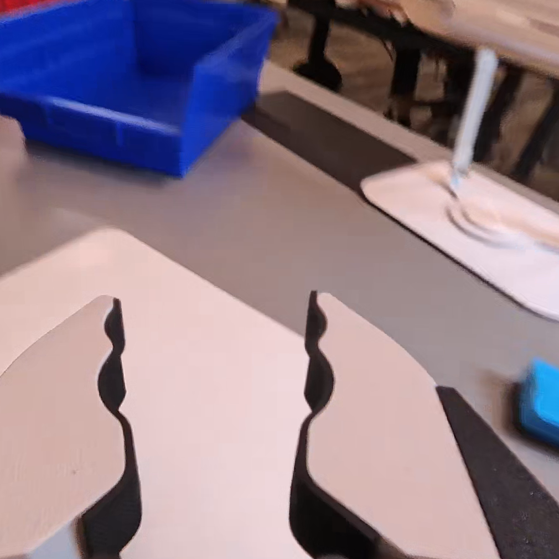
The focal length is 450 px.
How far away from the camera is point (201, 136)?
462 mm

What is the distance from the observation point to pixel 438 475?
74 millimetres

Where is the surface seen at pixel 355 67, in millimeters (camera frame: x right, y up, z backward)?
(552, 1629, -3843)

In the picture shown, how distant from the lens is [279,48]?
3.92m

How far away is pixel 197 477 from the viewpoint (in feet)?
0.70

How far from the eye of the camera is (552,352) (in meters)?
0.35

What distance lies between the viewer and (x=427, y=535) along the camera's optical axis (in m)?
0.06

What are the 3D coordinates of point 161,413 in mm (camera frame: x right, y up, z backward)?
(-68, -77, -238)

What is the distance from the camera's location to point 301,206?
1.477ft

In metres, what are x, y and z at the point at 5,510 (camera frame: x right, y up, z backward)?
(-0.041, -0.035, -0.059)

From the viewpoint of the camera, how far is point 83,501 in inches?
2.41

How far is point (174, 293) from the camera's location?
317 mm

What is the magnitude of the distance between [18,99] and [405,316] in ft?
1.32
